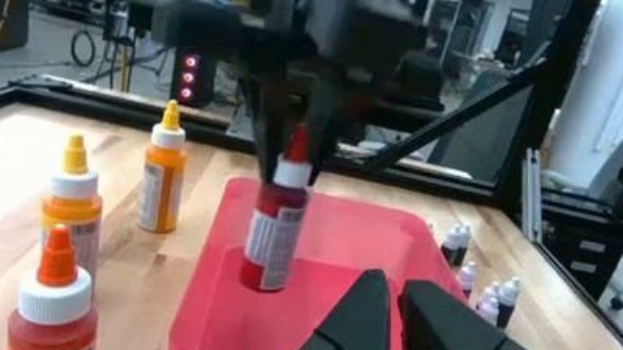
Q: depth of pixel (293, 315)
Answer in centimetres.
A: around 41 centimetres
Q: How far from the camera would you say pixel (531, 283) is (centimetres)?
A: around 58 centimetres
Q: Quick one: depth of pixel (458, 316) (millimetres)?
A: around 78 millimetres
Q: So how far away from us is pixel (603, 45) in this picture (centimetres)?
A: around 375 centimetres
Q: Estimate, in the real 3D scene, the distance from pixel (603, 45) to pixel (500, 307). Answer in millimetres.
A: around 4044 millimetres
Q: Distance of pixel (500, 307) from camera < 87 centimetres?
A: yes
